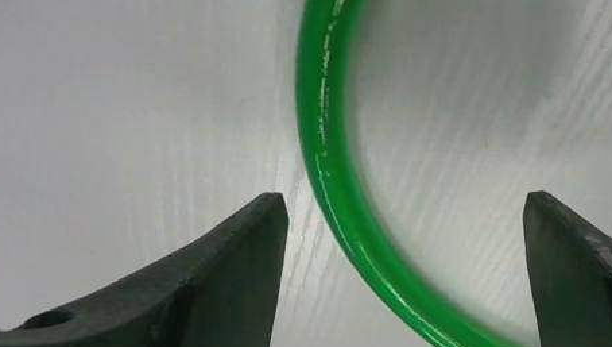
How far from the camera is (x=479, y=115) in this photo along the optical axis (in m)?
0.150

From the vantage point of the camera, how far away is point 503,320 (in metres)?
0.206

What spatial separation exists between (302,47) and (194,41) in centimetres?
3.0

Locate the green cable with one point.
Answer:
[324,88]

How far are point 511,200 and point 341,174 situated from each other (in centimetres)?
5.1

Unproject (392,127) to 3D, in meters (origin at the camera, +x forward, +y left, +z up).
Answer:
(0.159, -0.024, 0.013)

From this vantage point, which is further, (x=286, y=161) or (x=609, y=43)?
(x=286, y=161)

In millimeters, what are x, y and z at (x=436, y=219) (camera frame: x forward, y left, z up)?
(180, -41, -14)

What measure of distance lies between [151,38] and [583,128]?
0.116 m

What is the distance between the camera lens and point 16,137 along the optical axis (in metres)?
0.198

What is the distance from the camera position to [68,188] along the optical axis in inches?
8.24

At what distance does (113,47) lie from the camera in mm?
165

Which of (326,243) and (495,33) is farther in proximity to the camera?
(326,243)

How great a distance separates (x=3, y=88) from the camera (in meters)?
0.185

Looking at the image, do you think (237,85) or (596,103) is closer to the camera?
(596,103)

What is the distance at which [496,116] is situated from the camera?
0.488 feet

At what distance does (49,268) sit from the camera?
24.5cm

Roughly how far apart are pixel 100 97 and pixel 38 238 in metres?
0.080
